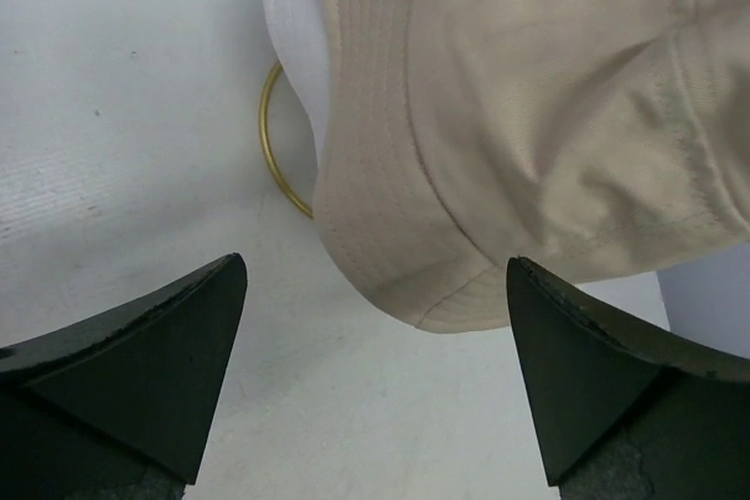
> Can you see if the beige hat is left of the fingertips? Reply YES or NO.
NO
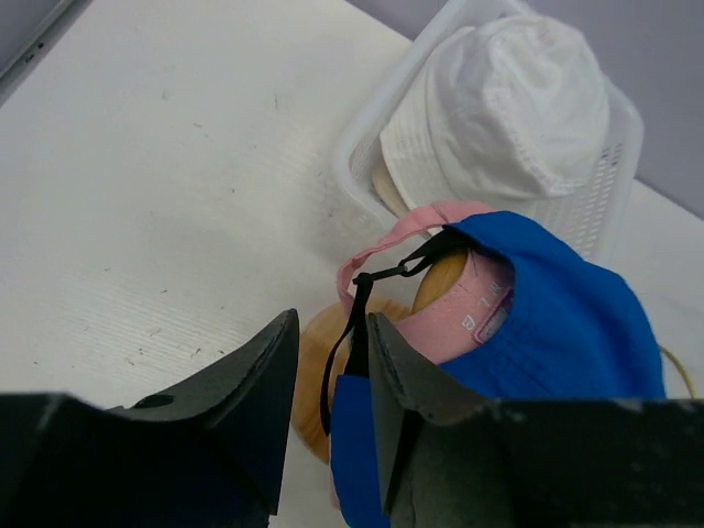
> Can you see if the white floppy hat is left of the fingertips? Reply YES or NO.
NO
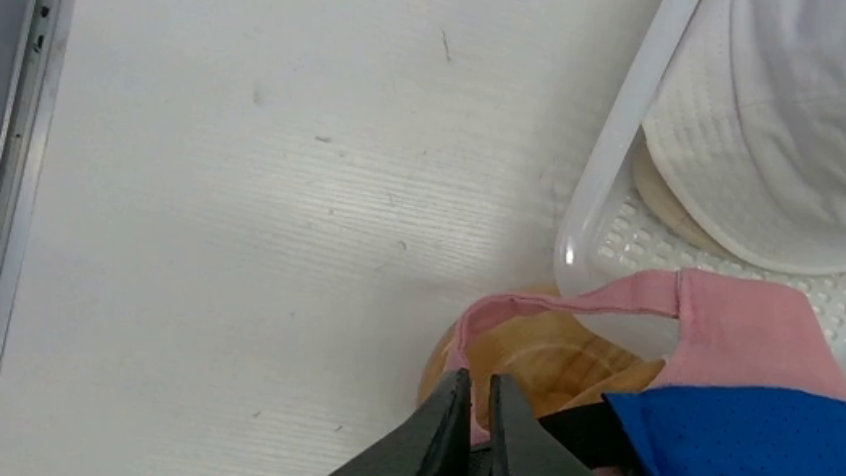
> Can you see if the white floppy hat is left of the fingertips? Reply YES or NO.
NO
